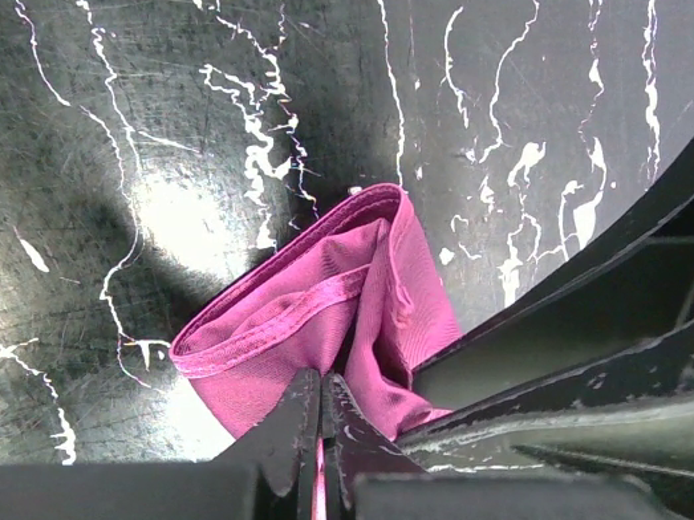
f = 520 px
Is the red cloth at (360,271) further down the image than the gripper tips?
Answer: no
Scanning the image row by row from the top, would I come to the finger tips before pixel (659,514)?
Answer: yes
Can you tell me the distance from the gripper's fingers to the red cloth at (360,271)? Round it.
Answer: 3 cm
